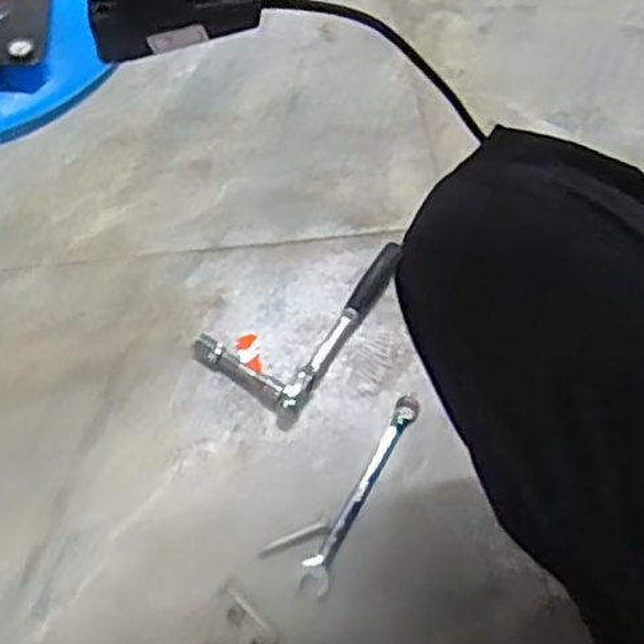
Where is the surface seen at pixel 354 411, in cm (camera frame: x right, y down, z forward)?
(2.6, 7.7, 74.3)

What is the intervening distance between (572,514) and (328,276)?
39.7 cm

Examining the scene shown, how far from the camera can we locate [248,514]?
69.1 cm

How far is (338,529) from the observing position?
69.5cm

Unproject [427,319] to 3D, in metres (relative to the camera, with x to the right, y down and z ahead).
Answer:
(0.054, -0.003, 0.442)

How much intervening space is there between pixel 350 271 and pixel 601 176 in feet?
1.25

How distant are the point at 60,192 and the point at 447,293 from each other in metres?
0.51

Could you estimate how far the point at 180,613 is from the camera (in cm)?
67.0

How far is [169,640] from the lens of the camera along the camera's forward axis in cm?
66.4

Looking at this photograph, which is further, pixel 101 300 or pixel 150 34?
pixel 101 300

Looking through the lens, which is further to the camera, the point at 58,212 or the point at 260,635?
the point at 58,212

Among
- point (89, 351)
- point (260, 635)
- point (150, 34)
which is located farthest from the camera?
point (89, 351)

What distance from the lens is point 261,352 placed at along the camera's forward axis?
2.476 ft

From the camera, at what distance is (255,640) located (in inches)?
26.03

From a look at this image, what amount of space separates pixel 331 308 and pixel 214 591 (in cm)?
26.7

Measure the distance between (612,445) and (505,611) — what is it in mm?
311

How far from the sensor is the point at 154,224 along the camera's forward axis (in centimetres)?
80.3

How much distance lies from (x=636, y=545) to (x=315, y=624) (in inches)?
12.29

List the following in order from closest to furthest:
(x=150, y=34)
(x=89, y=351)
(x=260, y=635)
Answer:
(x=150, y=34), (x=260, y=635), (x=89, y=351)

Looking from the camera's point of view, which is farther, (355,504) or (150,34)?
(355,504)

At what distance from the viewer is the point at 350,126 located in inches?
34.14

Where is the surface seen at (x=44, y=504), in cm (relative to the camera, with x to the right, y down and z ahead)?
(-24.0, 15.5, 70.5)

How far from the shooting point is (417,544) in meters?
0.70
